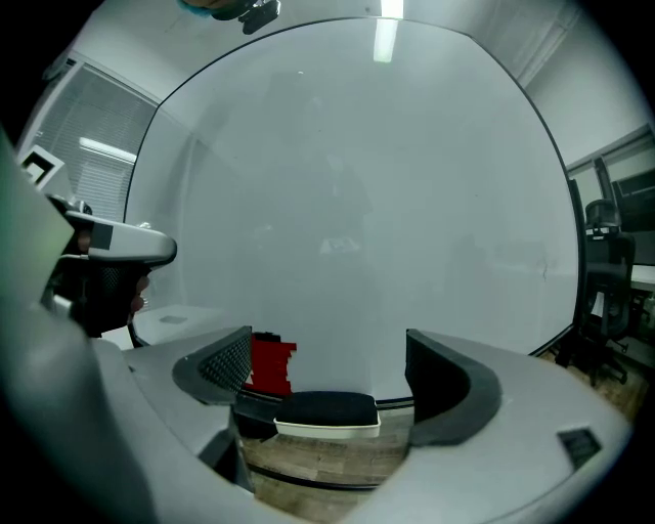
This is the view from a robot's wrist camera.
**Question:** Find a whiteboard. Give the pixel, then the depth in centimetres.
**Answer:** <358, 184>, 15 cm

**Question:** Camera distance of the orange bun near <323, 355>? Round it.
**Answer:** not in frame

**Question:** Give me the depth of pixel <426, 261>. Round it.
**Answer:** approx. 14 cm

